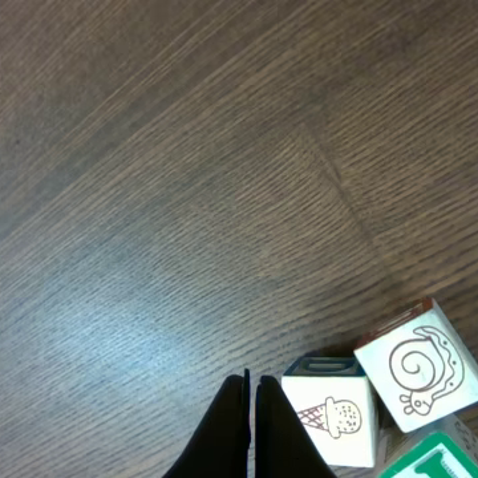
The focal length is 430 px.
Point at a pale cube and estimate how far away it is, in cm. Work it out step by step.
Position in the image: (417, 360)
Endpoints: (380, 394), (462, 343)
Size in pixels = √((462 - 380)² + (394 - 343)²) = 97 px
Physical size ≈ 3.0 cm
Depth = focal length · physical size / size in pixels = 430 · 3.0 / 97 = 13.3 cm
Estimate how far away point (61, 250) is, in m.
0.23
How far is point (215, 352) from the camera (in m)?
0.19
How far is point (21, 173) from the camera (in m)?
0.24
